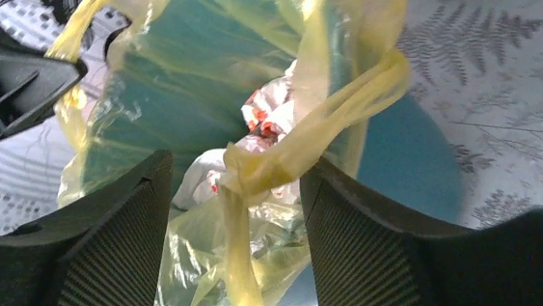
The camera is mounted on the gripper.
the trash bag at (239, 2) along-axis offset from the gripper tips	5.9in
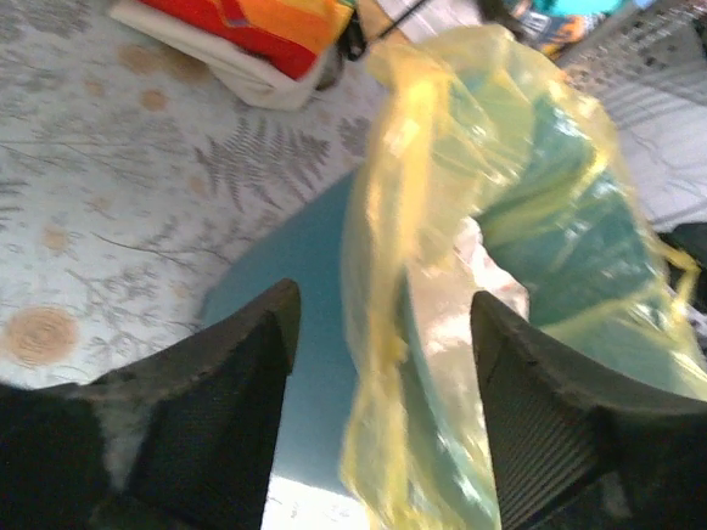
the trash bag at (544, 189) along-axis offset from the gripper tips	6.1in
